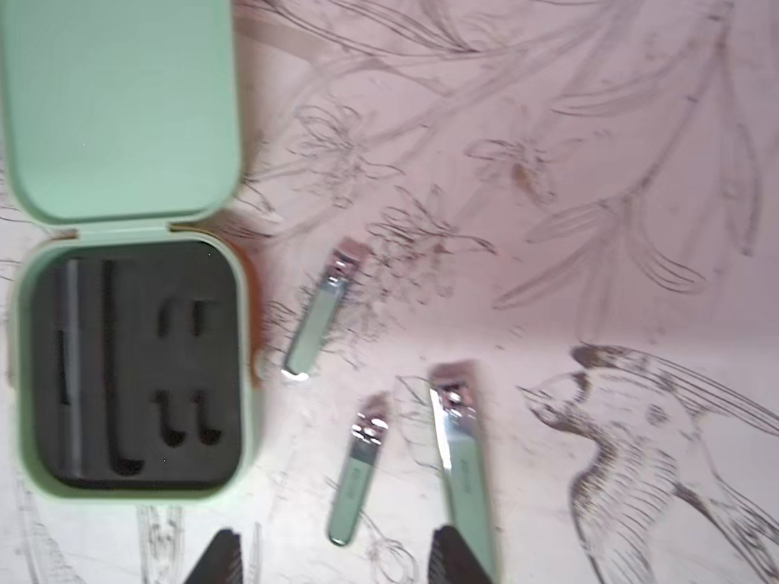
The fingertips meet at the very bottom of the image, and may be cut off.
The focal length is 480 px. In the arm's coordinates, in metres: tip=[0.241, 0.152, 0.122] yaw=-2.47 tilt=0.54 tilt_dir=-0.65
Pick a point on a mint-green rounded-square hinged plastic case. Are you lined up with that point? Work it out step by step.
Mint-green rounded-square hinged plastic case: pixel (114, 58)
Where the gripper would land: (376, 424)
Error right in the image: about -0.118 m
Error up in the image: about 0.151 m
Image right, in the arm's axes = (cos(yaw), sin(yaw)) = (cos(-2.47), sin(-2.47)) = (-0.783, -0.622)
Image up, in the arm's axes = (-sin(yaw), cos(yaw)) = (0.622, -0.783)
Move = error right * image right + error up * image up = -0.118 * (-0.783, -0.622) + 0.151 * (0.622, -0.783) = (0.186, -0.045) m
Goal = tip + move = (0.241, 0.152) + (0.186, -0.045) = (0.427, 0.107) m
Distance to move = sqrt(0.186^2 + (-0.045)^2) = 0.191 m
Lined up (within 0.02 m)? 0.191 >= 0.02, so no
